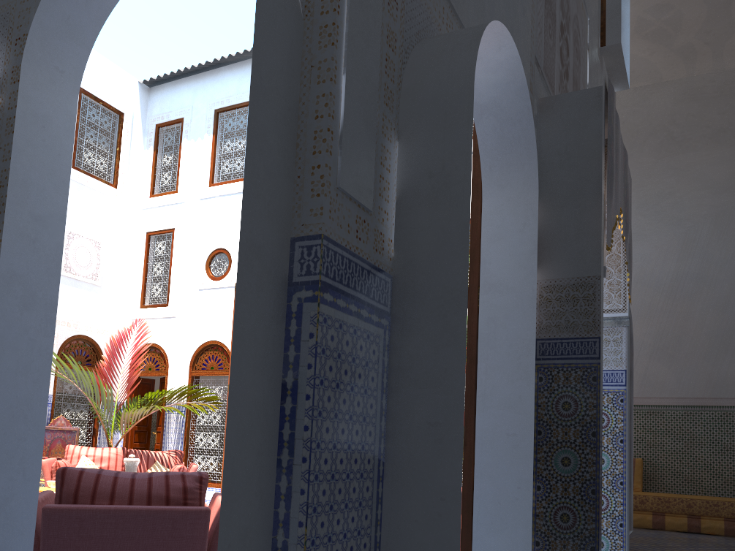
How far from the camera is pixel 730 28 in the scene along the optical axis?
710 cm

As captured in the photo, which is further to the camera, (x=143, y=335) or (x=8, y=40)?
(x=143, y=335)

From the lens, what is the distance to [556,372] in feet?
8.76

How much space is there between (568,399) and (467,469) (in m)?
0.68

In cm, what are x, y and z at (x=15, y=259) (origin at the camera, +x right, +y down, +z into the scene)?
(-77, -3, 144)

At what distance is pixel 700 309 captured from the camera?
23.5ft

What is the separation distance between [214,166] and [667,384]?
5.84 metres

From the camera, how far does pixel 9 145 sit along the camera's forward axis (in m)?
1.74

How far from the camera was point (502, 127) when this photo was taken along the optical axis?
2.08 meters

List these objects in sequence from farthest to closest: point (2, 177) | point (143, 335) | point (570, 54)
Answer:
point (143, 335), point (570, 54), point (2, 177)

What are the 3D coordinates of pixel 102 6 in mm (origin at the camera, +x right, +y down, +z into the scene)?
(-628, -628, 1637)

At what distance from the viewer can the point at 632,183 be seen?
7.90 m

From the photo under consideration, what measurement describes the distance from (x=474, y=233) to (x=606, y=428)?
1786 millimetres

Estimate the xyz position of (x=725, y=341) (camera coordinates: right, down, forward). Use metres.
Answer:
(3.91, 0.72, 6.97)

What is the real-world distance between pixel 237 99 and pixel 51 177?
6.74m

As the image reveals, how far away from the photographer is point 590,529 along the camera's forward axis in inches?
96.1

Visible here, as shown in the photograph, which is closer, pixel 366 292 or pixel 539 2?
pixel 366 292

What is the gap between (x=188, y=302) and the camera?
7.60 metres

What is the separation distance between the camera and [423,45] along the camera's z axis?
1673 millimetres

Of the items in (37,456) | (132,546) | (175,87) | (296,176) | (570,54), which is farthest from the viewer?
(175,87)

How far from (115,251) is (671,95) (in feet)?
22.6

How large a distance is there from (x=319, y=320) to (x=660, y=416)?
693cm

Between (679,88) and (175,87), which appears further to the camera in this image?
(175,87)
